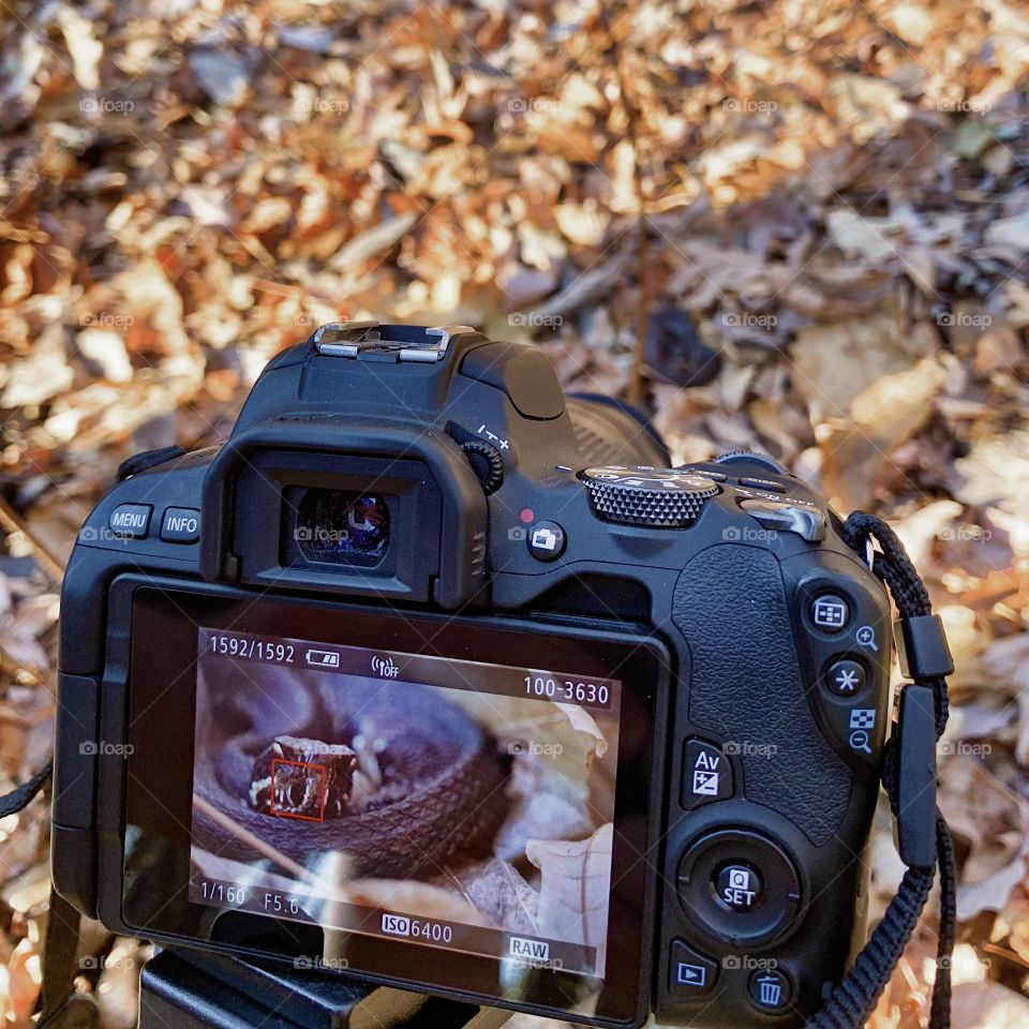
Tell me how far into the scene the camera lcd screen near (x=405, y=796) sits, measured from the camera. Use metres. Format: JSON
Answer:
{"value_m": 0.267}
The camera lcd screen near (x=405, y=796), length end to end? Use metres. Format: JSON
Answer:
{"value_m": 0.064}
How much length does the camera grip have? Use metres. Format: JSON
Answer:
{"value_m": 0.045}
